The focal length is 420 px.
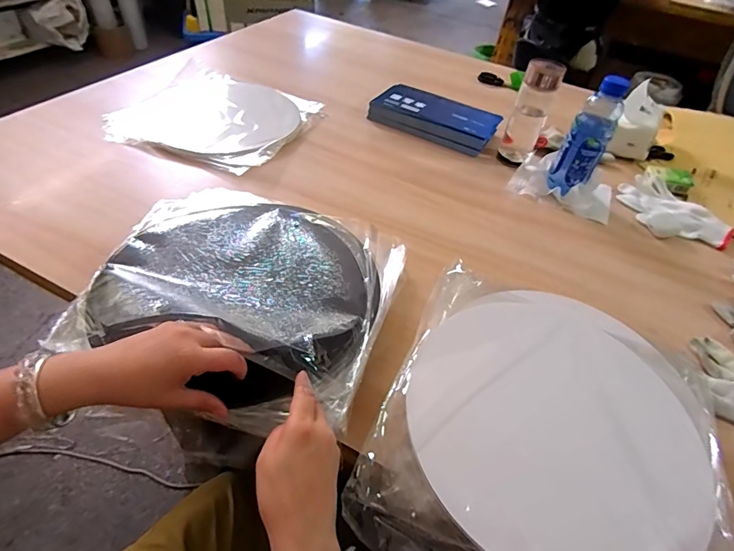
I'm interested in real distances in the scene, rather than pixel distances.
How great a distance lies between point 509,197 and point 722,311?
0.36 m

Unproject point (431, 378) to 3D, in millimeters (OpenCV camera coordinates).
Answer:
(71, 113, 467)

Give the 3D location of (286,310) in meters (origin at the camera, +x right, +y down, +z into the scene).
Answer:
(-0.090, 0.039, 0.477)

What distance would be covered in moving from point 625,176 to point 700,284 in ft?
0.97

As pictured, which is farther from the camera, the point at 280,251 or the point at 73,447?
the point at 73,447

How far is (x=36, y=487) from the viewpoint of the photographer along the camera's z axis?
105.5cm

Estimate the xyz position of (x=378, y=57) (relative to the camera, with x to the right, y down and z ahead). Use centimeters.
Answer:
(3.0, -60.1, 117.0)

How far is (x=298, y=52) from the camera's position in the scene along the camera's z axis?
118.1 centimetres

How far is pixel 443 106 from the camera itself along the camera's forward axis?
0.93 m

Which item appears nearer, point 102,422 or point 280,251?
point 280,251

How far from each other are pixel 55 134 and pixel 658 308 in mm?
1036

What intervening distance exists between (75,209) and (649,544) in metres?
0.80

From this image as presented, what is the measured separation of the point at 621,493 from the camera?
399mm

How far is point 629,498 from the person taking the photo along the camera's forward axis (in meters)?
0.40

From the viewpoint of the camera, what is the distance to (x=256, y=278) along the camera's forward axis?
51.1 cm

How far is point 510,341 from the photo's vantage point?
502mm

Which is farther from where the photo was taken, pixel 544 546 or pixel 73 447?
pixel 73 447

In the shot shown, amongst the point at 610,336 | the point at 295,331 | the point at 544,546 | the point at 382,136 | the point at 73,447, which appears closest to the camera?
the point at 544,546

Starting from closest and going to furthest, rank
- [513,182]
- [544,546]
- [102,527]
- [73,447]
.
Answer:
[544,546], [513,182], [102,527], [73,447]

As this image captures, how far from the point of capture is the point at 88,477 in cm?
107.9

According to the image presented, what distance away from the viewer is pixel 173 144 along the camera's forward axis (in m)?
0.76

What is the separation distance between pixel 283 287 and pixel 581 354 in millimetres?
362

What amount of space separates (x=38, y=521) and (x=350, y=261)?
3.516 ft
